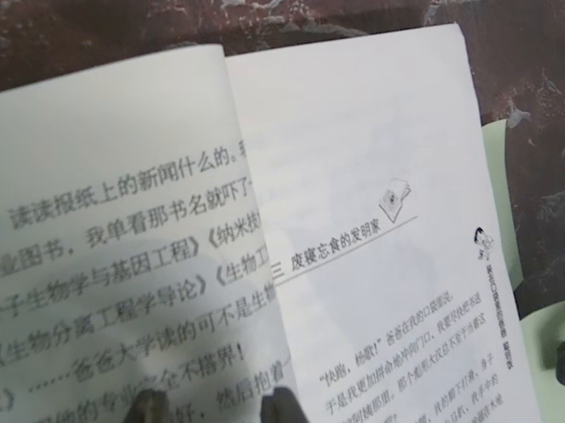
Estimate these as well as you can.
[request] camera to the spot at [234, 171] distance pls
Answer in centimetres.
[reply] 10.7 cm
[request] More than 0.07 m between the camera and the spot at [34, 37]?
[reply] yes
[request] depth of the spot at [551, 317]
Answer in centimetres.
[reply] 24.2 cm
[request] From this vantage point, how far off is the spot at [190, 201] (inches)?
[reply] 4.0 in
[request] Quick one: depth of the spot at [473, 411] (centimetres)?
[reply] 20.4 cm
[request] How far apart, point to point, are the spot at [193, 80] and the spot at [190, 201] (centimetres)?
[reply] 2.5 cm
